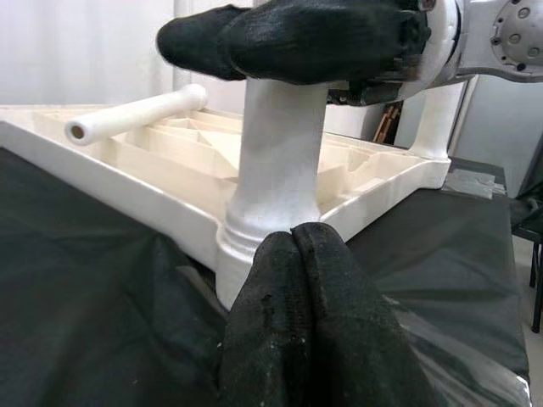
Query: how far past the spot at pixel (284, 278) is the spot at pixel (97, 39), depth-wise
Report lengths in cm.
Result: The depth of the spot at pixel (97, 39) exceeds that of the spot at pixel (284, 278) by 64.7 centimetres.
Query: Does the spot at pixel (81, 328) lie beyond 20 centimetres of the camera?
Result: No.
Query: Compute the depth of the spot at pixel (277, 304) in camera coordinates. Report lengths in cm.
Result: Looking through the camera, the spot at pixel (277, 304) is about 6.3 centimetres away.
